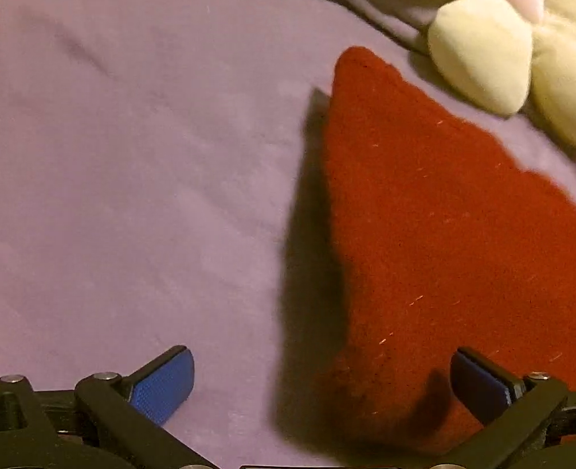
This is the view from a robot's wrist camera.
(1) Would you say the point at <234, 78> is behind the point at <158, 245>, depth-wise, from the camera's view? (Y/N)
Solution: Y.
(2) Along the viewing direction, how far away is the purple bed sheet near <62, 155>?
Solution: Approximately 19.1 centimeters.
(3) Where along the depth axis is the point at <3, 210>, counting from the camera?
Solution: Approximately 16.0 centimeters.
(4) From this vantage point, how far off is the point at <164, 207>?
Solution: Approximately 19.9 centimeters.
(5) What is the Euclidean distance between the purple bed sheet near <62, 155> and the point at <3, 210>?
Solution: Approximately 4.4 centimeters.
(6) Say whether the point at <291, 153> sits closer to the lens than the point at <305, 95> does. (Y/N)
Solution: Y.
